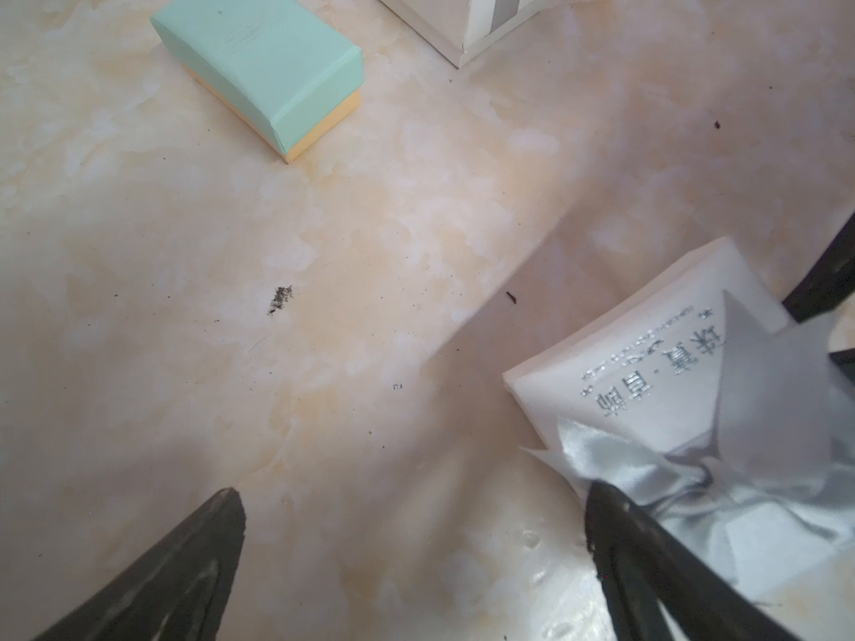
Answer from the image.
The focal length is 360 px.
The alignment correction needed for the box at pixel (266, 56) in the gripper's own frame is 60 millimeters to the left and 107 millimeters up.
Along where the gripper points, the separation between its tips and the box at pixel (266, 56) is 114 millimeters.
